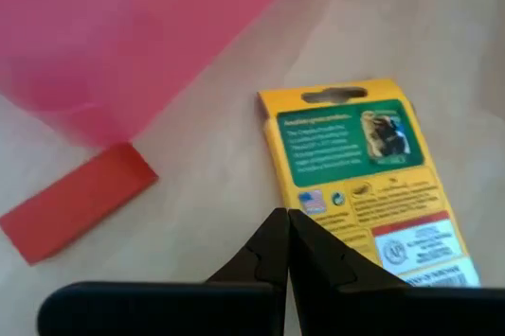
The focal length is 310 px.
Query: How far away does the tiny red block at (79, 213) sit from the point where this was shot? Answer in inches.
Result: 4.3 in
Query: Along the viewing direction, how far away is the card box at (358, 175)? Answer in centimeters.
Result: 12.9 cm
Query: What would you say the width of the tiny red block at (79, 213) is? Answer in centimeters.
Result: 2.1 cm
